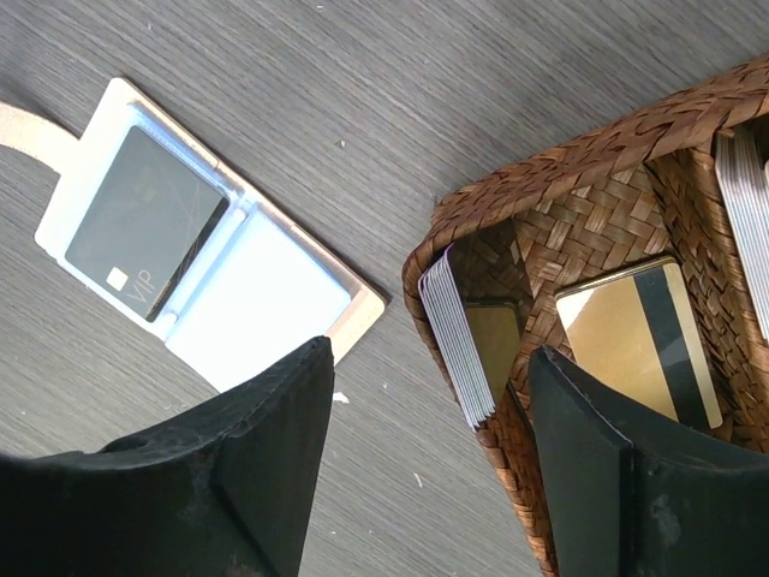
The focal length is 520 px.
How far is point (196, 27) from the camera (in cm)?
22.0
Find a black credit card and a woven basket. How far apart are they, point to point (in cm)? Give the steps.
Black credit card: pixel (155, 210), depth ≈ 24.3 cm
Woven basket: pixel (608, 201), depth ≈ 22.1 cm
Gap across the image ≈ 20.6 cm
Depth gap = 24.3 − 22.1 = 2.2 cm
Straight-line distance = √(gap across the image² + depth gap²) = √(20.6² + 2.2²) = 20.7 cm
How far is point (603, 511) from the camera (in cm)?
8.0
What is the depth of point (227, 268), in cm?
24.8
